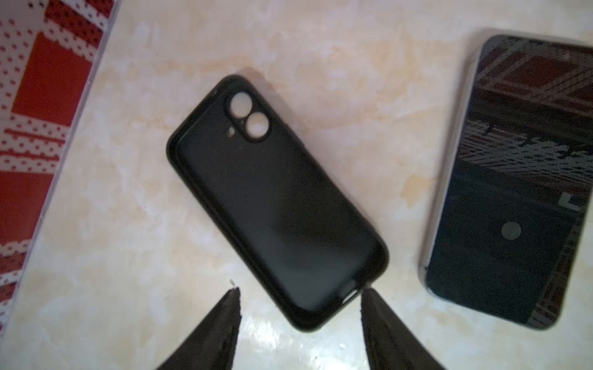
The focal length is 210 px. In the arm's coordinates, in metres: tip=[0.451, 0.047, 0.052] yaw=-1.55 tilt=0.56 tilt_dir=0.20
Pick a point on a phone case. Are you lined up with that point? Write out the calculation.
Phone case: at (275, 205)
Going straight down, the gripper lands at: (304, 274)
Offset right in the image ≈ -0.018 m
Offset up in the image ≈ 0.040 m
Image right, in the arm's axes = (cos(yaw), sin(yaw)) = (cos(-1.55), sin(-1.55)) = (0.021, -1.000)
Image up, in the arm's axes = (-sin(yaw), cos(yaw)) = (1.000, 0.021)
Move = offset right · image right + offset up · image up = -0.018 · (0.021, -1.000) + 0.040 · (1.000, 0.021) = (0.040, 0.019) m
Target = tip + move = (0.451, 0.047) + (0.040, 0.019) = (0.491, 0.066) m
Length of the move = √(0.040² + 0.019²) = 0.044 m
Lined up (within 0.02 m)? 0.044 ≥ 0.02, so no
